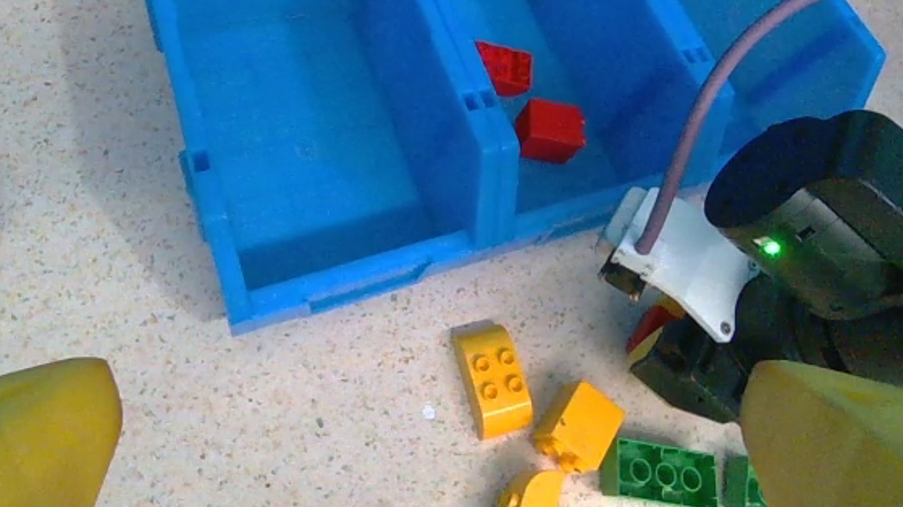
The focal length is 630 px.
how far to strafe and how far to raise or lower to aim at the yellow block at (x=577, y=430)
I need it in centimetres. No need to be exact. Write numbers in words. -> nine centimetres to the right / twenty-two centimetres down
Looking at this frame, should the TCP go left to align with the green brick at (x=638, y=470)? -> nope
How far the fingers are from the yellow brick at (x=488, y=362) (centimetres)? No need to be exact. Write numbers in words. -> twenty-nine centimetres
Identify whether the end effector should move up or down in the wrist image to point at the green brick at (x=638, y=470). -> down
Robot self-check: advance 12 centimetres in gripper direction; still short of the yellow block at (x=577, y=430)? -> yep
